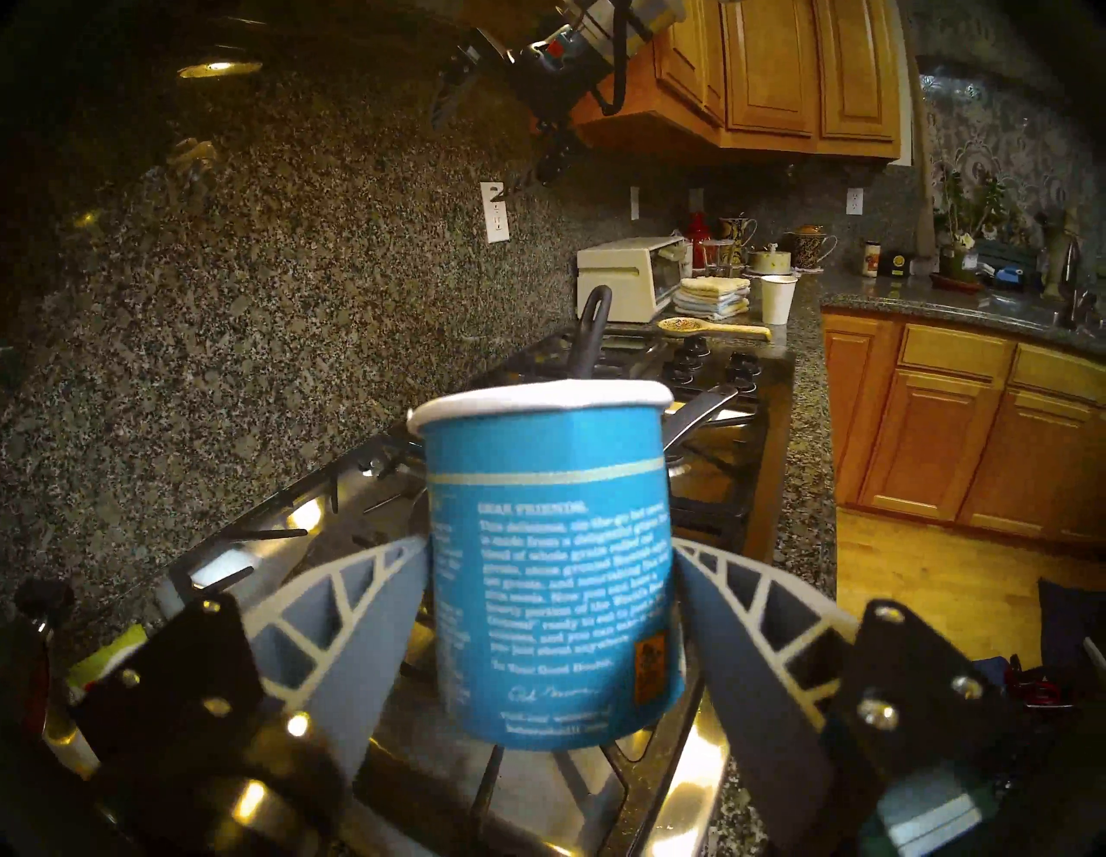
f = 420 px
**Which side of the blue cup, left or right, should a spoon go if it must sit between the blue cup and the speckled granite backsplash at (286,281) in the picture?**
left

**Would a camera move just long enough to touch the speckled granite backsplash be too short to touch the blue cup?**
no

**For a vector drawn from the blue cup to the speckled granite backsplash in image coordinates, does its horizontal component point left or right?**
left

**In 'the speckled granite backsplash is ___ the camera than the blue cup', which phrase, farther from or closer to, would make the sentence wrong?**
closer to

